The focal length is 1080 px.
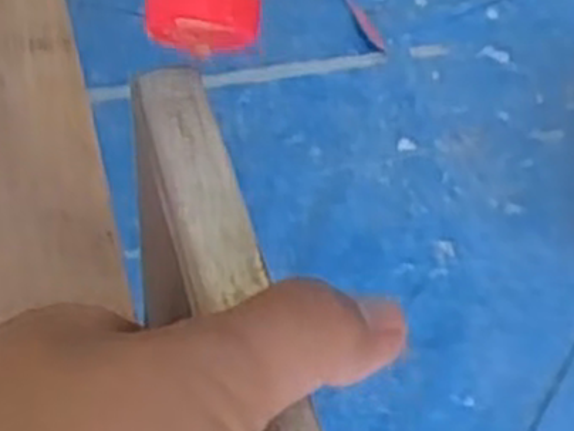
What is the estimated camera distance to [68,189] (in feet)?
1.390

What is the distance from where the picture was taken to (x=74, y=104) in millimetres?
458

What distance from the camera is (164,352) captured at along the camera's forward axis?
207mm

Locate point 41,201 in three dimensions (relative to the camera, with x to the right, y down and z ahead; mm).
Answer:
(-95, -5, 418)

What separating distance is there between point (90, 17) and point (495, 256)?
2.201ft

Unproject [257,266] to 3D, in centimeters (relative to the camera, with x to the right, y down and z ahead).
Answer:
(-0.7, 1.2, 26.2)

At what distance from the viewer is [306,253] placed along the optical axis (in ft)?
4.202

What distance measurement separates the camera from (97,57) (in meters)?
1.512

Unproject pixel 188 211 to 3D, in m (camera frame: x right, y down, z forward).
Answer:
(-0.025, -0.001, 0.273)

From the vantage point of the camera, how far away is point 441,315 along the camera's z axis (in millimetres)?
1260

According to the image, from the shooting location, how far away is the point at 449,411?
3.834 feet

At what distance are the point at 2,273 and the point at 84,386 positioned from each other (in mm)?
203

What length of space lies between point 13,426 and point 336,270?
1.090 meters

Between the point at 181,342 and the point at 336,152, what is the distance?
3.991ft

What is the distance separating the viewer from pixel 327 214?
1346 millimetres

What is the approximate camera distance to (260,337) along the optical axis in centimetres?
22.1

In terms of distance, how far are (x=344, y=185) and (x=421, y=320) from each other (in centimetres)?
22.5
